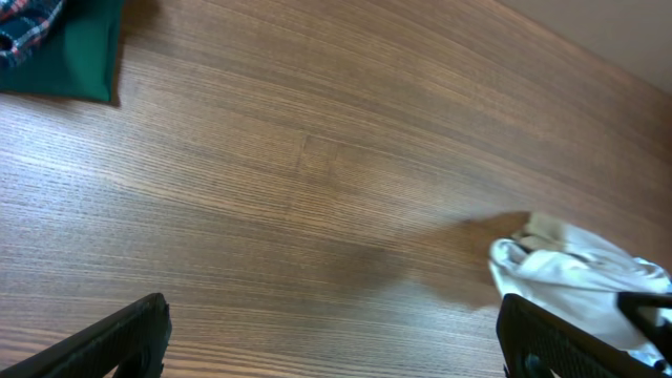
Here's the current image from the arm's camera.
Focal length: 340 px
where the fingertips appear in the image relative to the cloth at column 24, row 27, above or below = below
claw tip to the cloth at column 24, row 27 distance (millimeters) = 296
